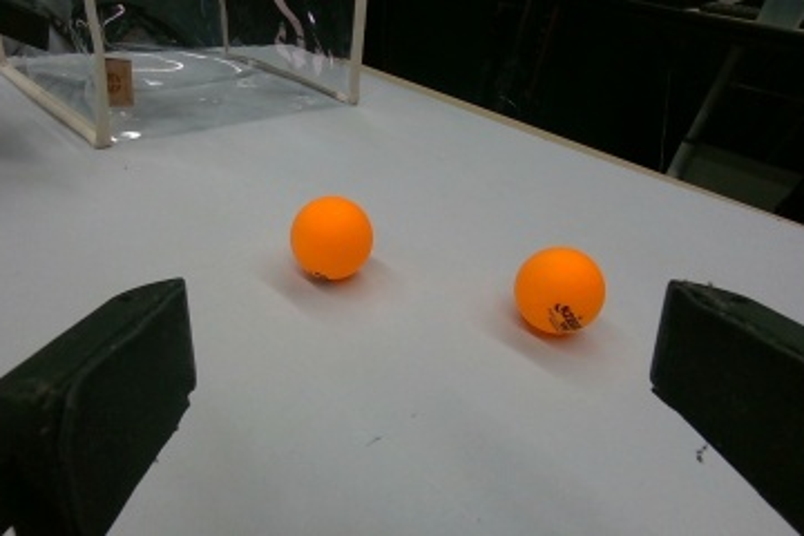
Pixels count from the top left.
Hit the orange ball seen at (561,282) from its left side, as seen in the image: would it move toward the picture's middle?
no
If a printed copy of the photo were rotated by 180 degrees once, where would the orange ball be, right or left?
left
